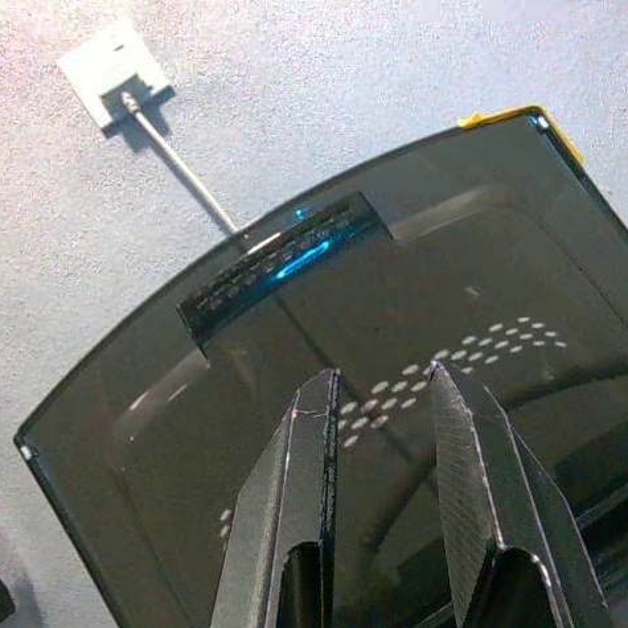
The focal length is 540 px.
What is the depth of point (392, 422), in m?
0.342
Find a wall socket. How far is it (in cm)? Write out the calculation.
Pixel: (115, 64)
Endpoints: (78, 96), (148, 51)
Apparent size = sqrt((148 - 78)^2 + (96 - 51)^2) = 83 px
Actual size ≈ 9.4 cm
Distance from the camera = focal length * actual size / apparent size = 540 * 9.4 / 83 = 61.2 cm
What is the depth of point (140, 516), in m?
0.350
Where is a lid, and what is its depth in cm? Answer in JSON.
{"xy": [446, 290], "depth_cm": 36.8}
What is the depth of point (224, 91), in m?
0.602
